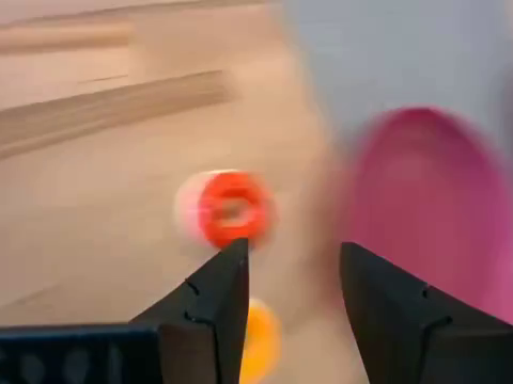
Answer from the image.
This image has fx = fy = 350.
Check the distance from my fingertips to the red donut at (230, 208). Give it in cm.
Around 9.9 cm to the red donut at (230, 208).
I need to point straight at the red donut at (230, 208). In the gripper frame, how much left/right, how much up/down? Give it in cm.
You'd move 3.3 cm left and 2.1 cm down.
